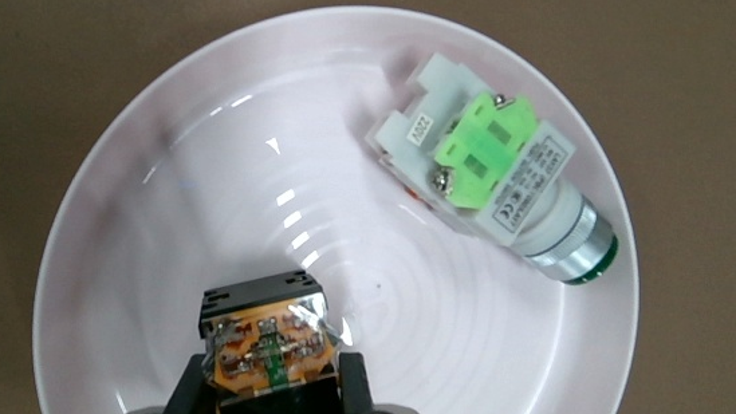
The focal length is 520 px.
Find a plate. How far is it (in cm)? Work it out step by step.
Position in the image: (236, 173)
Opposite edges: (58, 212), (635, 257)
Apparent size = sqrt((635 - 58)^2 + (257 - 212)^2) = 579 px
Physical size ≈ 17.0 cm
Depth = focal length * physical size / apparent size = 520 * 17.0 / 579 = 15.3 cm
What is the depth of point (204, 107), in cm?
14.2
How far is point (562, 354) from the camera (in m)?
0.171
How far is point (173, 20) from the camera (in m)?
0.149
